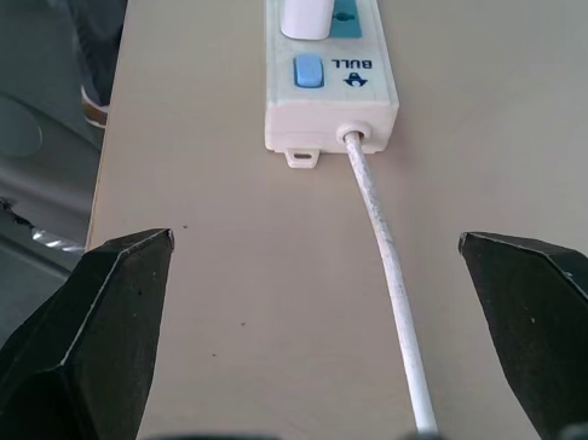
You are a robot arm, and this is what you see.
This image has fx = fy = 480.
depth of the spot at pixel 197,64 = 27 cm
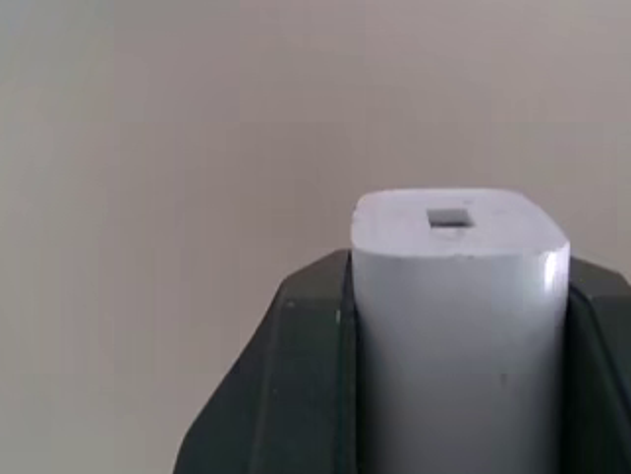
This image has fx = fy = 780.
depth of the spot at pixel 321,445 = 6 cm
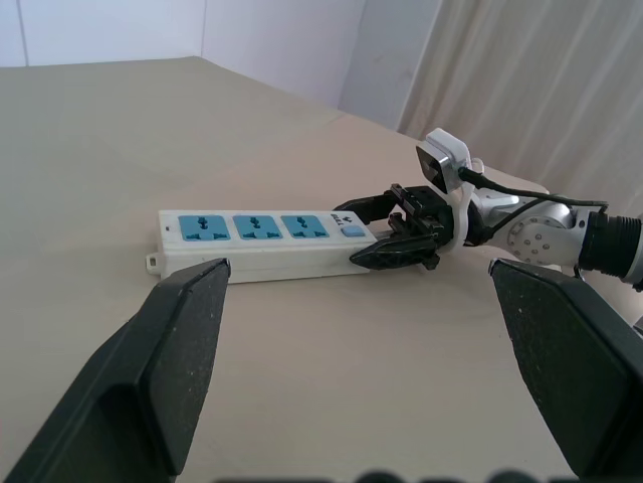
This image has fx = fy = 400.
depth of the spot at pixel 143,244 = 32 cm
